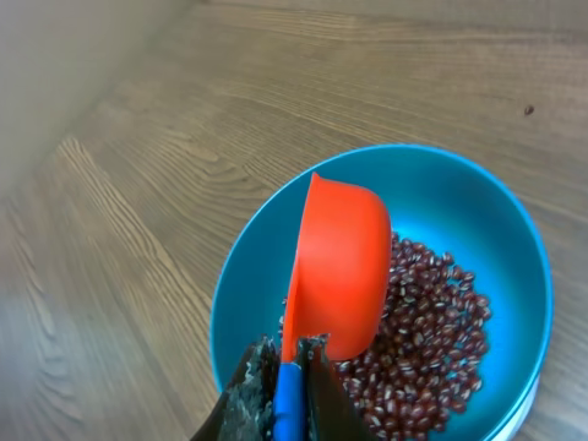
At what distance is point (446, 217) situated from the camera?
23.3cm

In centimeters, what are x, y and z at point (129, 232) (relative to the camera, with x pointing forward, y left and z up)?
(50.3, 20.8, -1.5)

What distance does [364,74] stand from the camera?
43.9 centimetres

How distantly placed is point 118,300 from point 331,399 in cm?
43.1

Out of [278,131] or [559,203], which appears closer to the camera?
[559,203]

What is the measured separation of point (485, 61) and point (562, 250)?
0.200m

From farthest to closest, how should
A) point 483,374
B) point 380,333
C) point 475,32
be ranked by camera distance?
1. point 475,32
2. point 380,333
3. point 483,374

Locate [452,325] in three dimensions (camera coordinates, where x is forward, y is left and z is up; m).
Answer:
(0.210, -0.084, -0.055)

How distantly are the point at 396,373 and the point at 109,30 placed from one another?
0.819m

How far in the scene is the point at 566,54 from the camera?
32.3cm

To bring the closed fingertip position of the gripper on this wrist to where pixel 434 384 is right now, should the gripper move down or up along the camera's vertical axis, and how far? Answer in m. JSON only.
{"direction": "down", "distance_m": 0.047}

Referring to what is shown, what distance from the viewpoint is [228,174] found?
46.3 cm

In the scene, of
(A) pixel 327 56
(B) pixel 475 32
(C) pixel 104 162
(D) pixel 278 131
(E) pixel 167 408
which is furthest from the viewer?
(C) pixel 104 162

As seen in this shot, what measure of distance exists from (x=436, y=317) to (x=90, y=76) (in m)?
0.813

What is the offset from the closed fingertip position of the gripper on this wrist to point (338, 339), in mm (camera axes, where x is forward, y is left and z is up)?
(26, -13, -2)

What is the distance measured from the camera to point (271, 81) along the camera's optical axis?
1.729 feet

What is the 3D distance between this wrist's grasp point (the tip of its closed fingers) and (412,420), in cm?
12.7

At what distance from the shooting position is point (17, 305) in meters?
0.547

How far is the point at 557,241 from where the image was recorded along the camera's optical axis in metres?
0.253

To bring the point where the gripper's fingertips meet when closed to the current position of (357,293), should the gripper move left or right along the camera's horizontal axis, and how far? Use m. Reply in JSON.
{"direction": "right", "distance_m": 0.018}

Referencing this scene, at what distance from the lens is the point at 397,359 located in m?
0.205

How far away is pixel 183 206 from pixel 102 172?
0.797 feet

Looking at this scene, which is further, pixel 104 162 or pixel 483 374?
pixel 104 162

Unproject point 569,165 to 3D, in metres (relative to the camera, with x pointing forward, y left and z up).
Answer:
(0.274, -0.192, 0.038)

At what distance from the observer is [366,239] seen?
0.390ft

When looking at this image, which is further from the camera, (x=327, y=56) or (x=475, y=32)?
(x=327, y=56)

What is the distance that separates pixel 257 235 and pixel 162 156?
367mm
